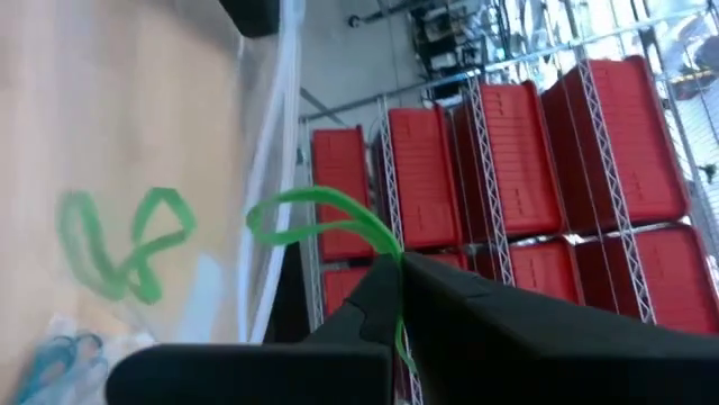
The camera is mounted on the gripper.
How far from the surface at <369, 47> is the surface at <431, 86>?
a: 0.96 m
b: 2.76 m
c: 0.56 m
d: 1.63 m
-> b: 2.76 m
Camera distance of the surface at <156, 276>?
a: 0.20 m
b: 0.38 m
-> b: 0.38 m
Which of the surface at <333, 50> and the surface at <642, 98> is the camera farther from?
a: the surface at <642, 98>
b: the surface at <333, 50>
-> b: the surface at <333, 50>
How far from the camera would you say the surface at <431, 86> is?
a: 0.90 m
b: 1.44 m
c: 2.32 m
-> b: 1.44 m
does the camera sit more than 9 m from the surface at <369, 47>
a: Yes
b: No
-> b: No
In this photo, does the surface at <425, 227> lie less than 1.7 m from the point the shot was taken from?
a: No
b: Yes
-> b: Yes
